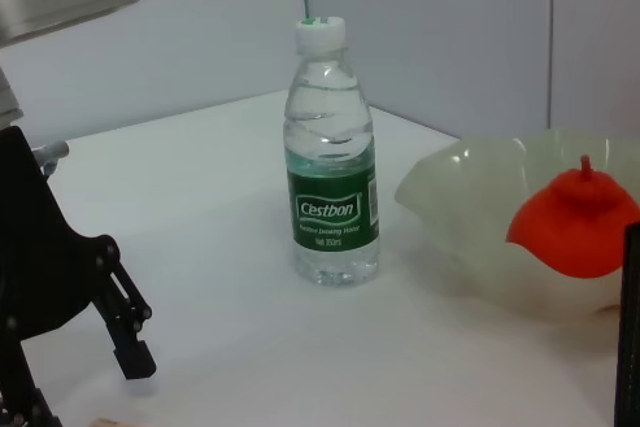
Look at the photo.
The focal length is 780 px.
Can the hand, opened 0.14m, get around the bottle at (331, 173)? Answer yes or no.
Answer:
Yes
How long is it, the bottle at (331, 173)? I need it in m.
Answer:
0.183m
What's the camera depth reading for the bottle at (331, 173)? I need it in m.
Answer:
0.505m
